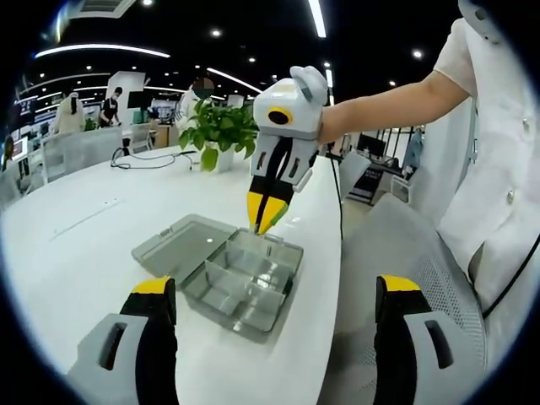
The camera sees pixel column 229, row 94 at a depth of 481.8 cm.
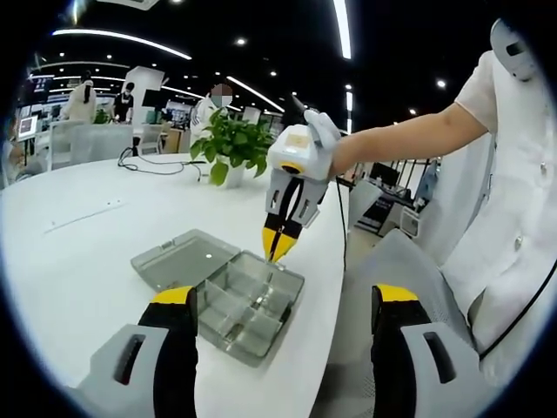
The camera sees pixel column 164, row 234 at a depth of 33.1 cm.
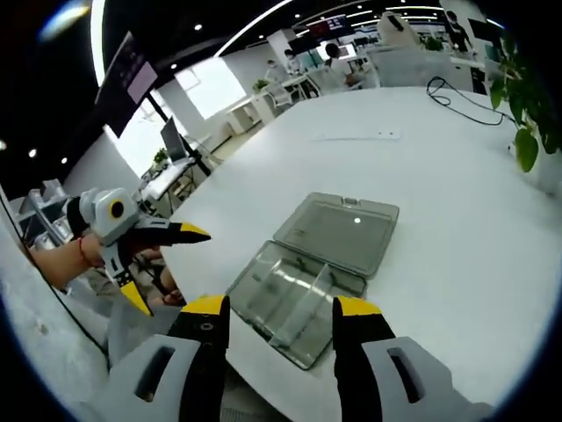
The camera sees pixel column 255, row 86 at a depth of 348.1 cm.
